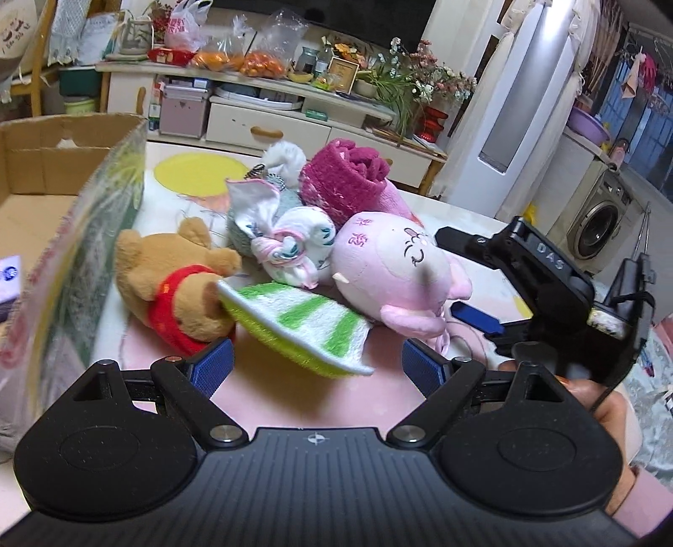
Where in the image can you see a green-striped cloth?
(301, 326)

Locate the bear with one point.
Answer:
(177, 278)

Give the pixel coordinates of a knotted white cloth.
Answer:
(295, 244)

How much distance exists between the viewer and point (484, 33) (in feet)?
3.653

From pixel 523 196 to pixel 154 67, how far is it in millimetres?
1886

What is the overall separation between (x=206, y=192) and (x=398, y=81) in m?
1.234

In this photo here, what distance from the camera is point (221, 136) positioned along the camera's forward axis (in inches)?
45.87

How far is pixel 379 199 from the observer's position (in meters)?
0.288

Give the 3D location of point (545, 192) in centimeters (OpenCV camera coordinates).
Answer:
(137.6, -53.2, 161.3)

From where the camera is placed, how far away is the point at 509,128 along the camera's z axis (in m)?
1.308

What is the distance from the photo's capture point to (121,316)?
0.203 m

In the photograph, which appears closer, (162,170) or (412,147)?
(162,170)

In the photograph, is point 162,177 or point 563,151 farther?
point 563,151

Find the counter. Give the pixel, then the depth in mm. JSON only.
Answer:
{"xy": [391, 391], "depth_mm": 232}

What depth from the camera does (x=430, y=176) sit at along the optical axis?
1.383 m

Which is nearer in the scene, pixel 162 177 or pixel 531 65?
pixel 162 177

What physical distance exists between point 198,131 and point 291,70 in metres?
0.447

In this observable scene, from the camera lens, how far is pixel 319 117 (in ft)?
3.861

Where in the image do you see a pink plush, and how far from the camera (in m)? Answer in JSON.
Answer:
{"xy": [396, 269], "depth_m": 0.213}

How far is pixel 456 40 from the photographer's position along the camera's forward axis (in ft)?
3.794

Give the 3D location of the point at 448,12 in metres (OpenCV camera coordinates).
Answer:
(0.591, -1.263, 1.060)

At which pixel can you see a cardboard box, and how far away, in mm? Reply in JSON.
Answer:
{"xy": [63, 202], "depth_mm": 263}

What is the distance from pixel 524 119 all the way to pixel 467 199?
0.587 m
